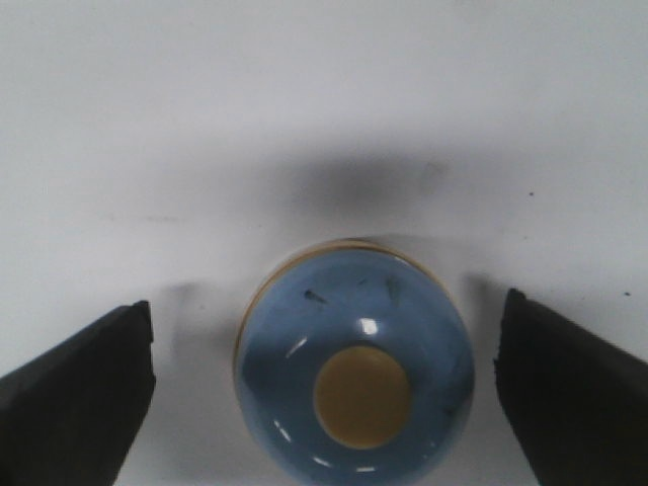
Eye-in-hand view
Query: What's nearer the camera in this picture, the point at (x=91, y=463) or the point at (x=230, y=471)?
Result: The point at (x=91, y=463)
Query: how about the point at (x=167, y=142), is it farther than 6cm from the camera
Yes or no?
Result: Yes
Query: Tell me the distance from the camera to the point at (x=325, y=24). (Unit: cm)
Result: ~14.8cm
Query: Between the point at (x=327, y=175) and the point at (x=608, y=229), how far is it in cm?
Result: ~8.3cm
